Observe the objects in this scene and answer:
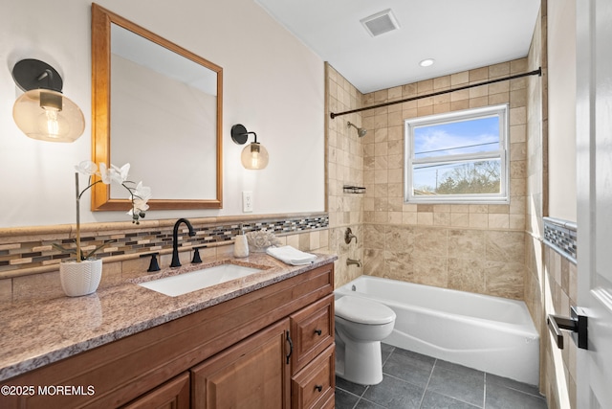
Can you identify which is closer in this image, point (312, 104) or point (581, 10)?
point (581, 10)

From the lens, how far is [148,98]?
4.14ft

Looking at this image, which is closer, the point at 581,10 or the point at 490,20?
the point at 581,10

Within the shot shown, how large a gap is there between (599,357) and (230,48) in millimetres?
1942

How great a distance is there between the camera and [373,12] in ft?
6.20

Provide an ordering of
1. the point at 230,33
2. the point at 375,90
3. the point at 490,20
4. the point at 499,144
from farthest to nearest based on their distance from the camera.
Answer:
the point at 375,90
the point at 499,144
the point at 490,20
the point at 230,33

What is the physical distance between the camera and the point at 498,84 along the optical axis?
2555mm

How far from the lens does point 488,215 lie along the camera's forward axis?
2.61 metres

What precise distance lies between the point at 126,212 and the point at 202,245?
0.40 meters

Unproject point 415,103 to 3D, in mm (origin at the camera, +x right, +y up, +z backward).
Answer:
(1189, 1090, -2961)

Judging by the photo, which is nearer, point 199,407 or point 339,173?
point 199,407

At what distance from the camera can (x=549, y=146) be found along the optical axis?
65.4 inches

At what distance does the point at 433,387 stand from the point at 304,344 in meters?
1.22

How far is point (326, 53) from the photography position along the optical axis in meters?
2.42

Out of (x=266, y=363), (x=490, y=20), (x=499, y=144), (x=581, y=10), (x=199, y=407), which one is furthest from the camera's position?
(x=499, y=144)

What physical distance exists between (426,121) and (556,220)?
1840mm

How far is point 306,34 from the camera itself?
84.8 inches

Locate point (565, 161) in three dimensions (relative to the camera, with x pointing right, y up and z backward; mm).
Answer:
(1256, 208, -1319)

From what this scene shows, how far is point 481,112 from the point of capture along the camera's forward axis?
8.89 feet

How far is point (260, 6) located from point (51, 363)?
2.10 m

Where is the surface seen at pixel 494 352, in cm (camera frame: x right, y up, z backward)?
(139, -109, -201)

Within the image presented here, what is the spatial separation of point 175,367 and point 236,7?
1891mm

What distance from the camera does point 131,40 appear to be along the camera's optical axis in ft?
3.90
